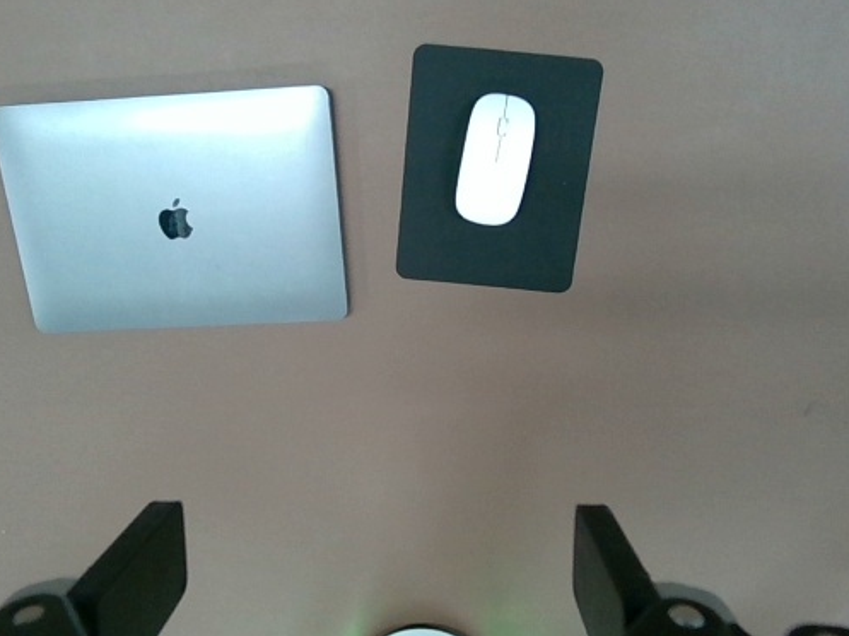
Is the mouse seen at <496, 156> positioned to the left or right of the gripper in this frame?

right

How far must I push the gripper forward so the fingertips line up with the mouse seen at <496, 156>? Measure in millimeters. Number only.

417

